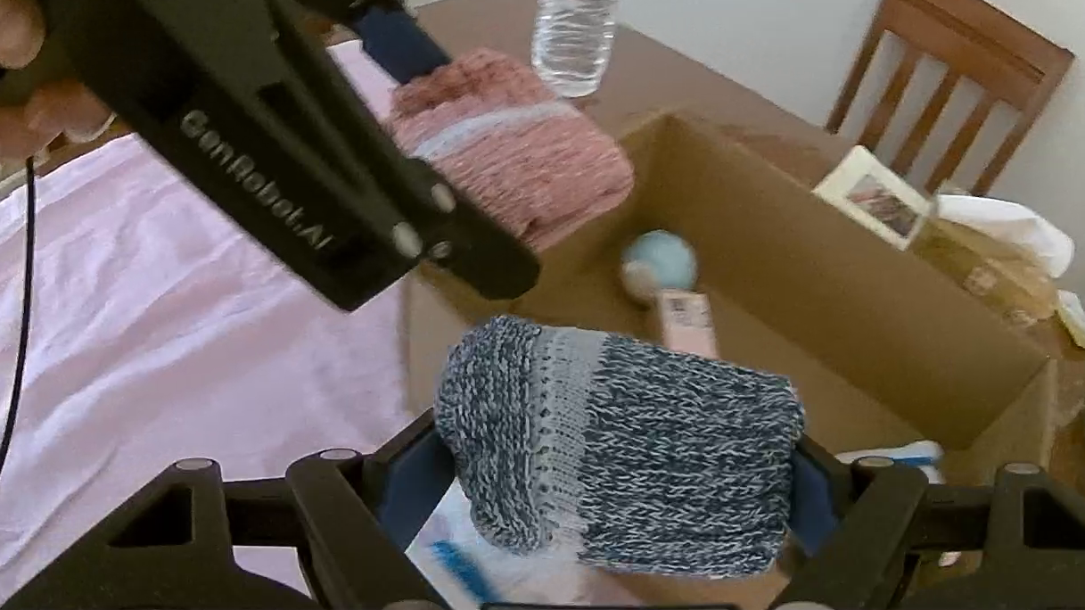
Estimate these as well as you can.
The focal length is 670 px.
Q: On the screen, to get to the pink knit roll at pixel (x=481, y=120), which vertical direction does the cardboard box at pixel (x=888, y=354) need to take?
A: up
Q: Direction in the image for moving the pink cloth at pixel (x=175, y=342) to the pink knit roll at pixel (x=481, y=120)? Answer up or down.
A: up
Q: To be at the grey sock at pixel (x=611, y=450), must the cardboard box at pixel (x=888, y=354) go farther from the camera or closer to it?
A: closer
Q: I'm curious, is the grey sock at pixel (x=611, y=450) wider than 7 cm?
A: no
